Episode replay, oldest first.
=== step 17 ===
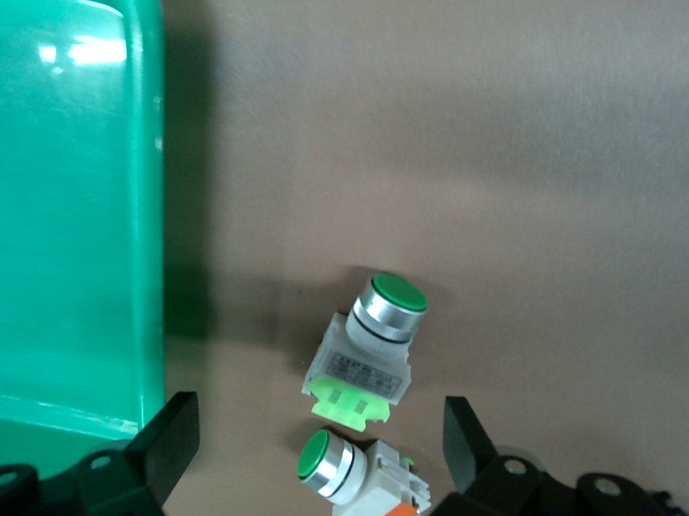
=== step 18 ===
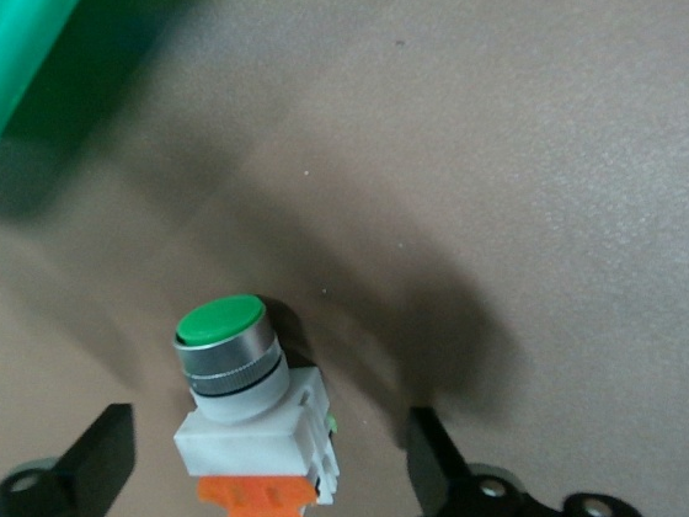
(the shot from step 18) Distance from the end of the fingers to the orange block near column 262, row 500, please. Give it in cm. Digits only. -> 3.3
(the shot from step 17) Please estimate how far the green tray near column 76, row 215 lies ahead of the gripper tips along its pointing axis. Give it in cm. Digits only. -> 2.1
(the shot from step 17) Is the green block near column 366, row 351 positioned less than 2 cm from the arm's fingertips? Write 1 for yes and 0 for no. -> 0
